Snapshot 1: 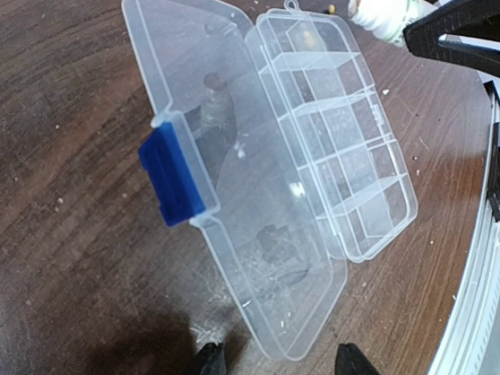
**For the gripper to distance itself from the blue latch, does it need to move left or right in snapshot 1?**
right

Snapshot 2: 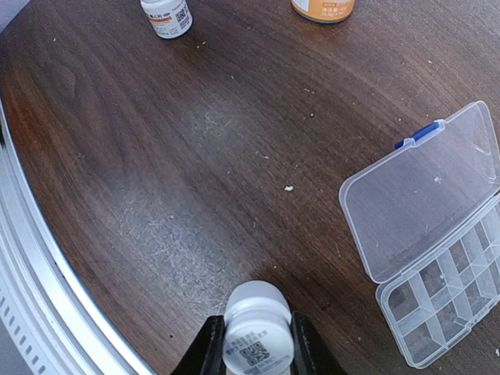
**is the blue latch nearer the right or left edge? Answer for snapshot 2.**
right

